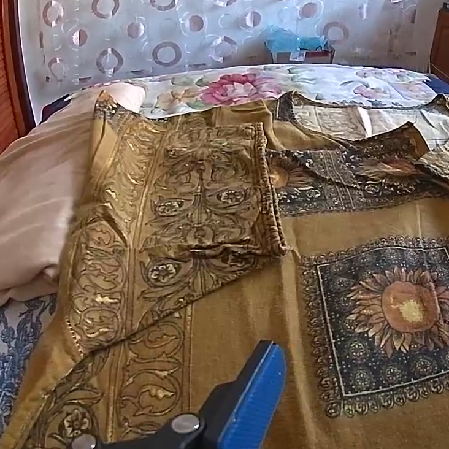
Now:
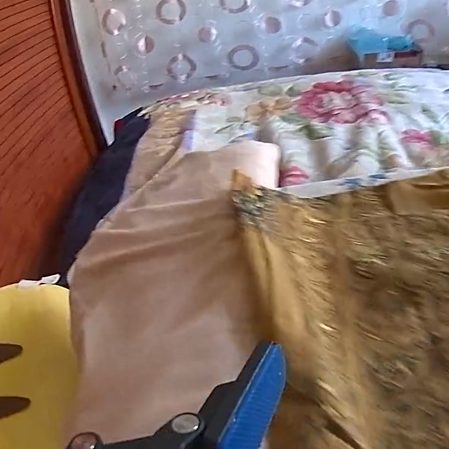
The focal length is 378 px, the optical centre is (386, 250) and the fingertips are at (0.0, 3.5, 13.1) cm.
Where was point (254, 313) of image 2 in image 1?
[86, 162]
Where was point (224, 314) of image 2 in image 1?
[70, 164]
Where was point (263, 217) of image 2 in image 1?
[112, 117]
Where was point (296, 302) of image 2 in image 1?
[113, 156]
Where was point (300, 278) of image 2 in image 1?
[125, 151]
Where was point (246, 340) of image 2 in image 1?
[77, 174]
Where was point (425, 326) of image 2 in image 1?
[201, 183]
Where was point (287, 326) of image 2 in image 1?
[100, 163]
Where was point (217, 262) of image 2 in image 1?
[75, 144]
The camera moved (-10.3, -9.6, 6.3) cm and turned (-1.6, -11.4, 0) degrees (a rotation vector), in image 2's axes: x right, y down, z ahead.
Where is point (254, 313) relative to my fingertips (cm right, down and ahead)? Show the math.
Same point in image 1: (86, 162)
Lens distortion: too large to triangulate
Depth by eye ≈ 16.6 cm
Right of the camera ≈ -6.1 cm
Down from the camera ≈ 2.9 cm
From the fingertips = (right, down, depth) − fingertips = (-6.1, 2.9, 16.6) − (0.0, 3.5, 13.1) = (-6.1, -0.6, 3.5) cm
Is that point where the fingertips would close? no
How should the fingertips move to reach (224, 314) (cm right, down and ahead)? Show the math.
Same point in image 1: (70, 164)
Lens distortion: too large to triangulate
Depth by eye ≈ 16.5 cm
Right of the camera ≈ -7.6 cm
Down from the camera ≈ 3.0 cm
From the fingertips = (right, down, depth) − fingertips = (-7.6, 3.0, 16.5) − (0.0, 3.5, 13.1) = (-7.6, -0.5, 3.4) cm
Is that point where the fingertips would close? no
